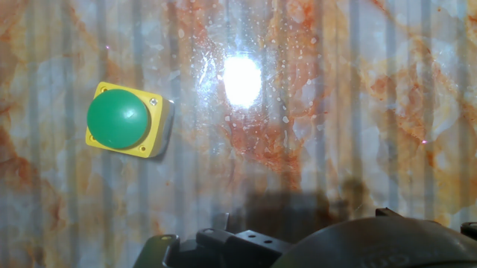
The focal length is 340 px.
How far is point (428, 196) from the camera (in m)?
0.431
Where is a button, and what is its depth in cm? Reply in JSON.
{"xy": [118, 118], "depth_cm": 34.0}
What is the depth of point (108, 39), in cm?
42.8
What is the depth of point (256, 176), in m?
0.431
